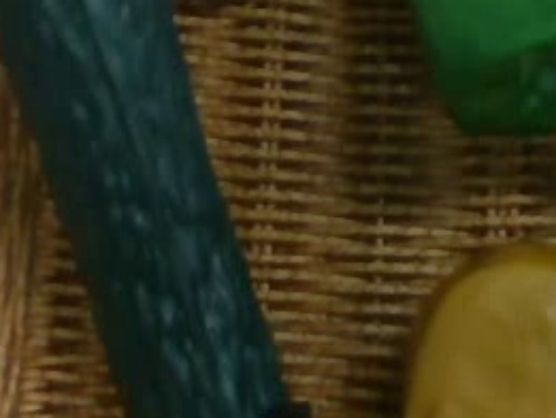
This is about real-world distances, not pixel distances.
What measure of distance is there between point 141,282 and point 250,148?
0.225ft

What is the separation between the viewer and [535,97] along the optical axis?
0.29 m

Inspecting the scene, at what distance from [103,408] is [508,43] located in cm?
14.1

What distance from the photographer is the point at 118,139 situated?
0.27 m

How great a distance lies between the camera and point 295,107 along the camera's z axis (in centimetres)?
32.9

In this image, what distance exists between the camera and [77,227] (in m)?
0.28

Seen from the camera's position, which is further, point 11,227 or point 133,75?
point 11,227

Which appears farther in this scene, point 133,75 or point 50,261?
point 50,261

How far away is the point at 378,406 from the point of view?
31.0cm

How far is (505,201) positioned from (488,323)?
57 millimetres

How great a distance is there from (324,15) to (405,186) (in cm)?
5.0

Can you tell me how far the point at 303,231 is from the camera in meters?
0.32

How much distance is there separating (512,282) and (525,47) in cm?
4.8

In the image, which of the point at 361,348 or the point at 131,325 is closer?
the point at 131,325

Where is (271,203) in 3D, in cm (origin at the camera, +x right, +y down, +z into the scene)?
(-0.2, -0.1, 32.5)

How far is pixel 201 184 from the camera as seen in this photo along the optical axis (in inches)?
10.92

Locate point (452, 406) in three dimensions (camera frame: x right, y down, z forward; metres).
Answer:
(0.035, 0.040, 0.259)

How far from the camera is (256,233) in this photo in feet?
1.06

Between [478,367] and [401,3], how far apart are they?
11.0 cm

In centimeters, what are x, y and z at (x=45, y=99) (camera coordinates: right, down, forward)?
(-4.8, -2.3, 27.4)

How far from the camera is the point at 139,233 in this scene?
0.890ft
